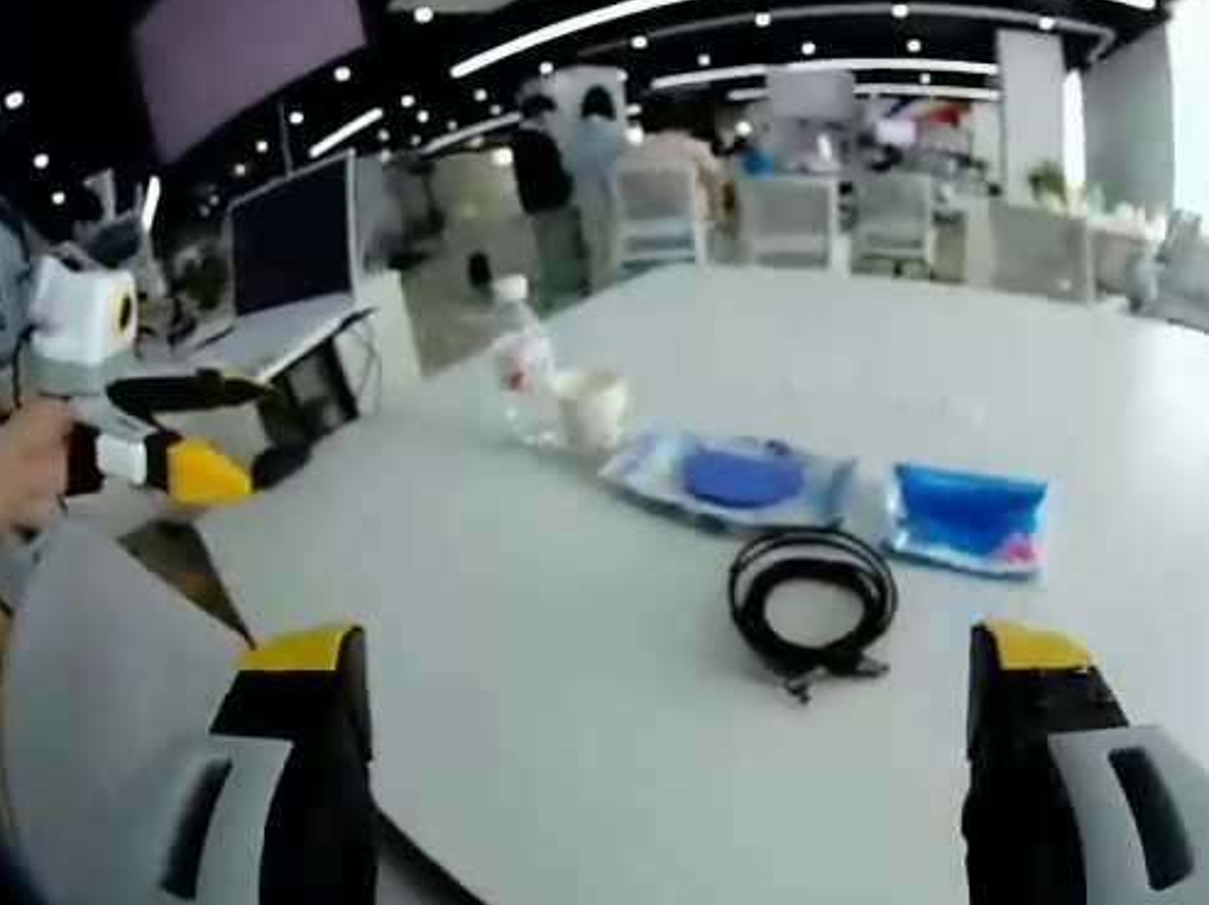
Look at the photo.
With only the camera's flash lighting them and equally reflective surfaces, which should I tell someone will look brighter, the monitor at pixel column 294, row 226 or the blue packet at pixel column 975, row 524?
the blue packet
Would the blue packet at pixel column 975, row 524 need a longer hook than the monitor to pull it in to the camera?
no
An arm moving in from the image's right side grabs the first object it reaches horizontally. Which is it, the monitor or the blue packet at pixel column 975, row 524?
the blue packet
If the picture were reflected across its vertical centre line, is the cup then to the left or right of the blue packet at pixel column 975, row 524?
right
If this photo were mirrored left-to-right, would the monitor appear on the left or right of the cup?
right
Viewed upside down, would the monitor look higher in the photo than the blue packet at pixel column 975, row 524?
no
